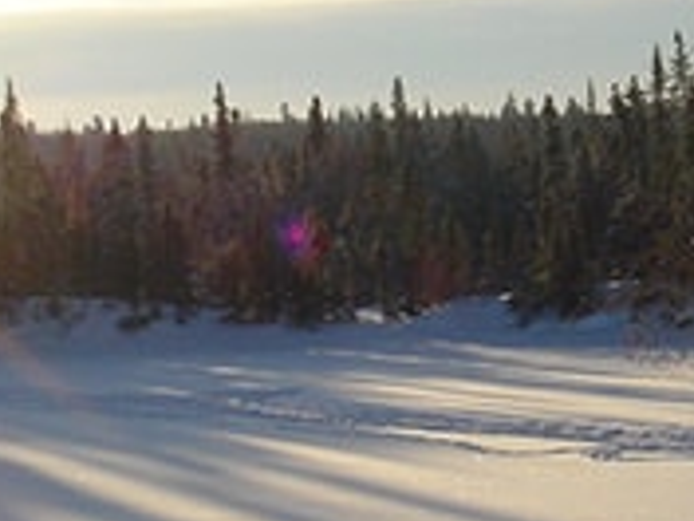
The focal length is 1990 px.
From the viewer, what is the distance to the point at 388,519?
28.3 m

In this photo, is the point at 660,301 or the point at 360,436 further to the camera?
the point at 360,436

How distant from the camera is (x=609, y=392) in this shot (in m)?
48.8

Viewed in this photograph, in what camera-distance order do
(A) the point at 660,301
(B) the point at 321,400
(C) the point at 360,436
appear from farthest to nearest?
1. (B) the point at 321,400
2. (C) the point at 360,436
3. (A) the point at 660,301

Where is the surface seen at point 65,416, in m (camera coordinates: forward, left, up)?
(50.48, 6.97, -3.89)

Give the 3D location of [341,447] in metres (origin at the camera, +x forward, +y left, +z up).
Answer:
(39.34, 0.10, -3.69)

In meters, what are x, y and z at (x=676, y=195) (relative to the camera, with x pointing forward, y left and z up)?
(9.17, -1.53, 0.30)

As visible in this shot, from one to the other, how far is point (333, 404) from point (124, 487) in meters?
15.0

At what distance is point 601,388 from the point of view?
50.3 meters

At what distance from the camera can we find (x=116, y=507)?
31.5 meters

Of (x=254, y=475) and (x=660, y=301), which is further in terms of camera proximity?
(x=254, y=475)

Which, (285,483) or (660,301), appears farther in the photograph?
(285,483)

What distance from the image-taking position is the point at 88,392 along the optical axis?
58.1 m

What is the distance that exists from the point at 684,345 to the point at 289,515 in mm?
19857

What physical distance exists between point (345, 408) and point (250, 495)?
15498 mm

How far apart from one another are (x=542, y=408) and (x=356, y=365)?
21.6 metres

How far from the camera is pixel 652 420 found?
40.1 meters

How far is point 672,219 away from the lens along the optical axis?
926cm

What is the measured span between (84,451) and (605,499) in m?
14.9

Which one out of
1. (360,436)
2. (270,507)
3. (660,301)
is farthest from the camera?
(360,436)

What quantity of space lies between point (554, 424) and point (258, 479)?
856 cm

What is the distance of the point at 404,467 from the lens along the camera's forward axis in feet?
115

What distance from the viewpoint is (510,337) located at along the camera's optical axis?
7808cm
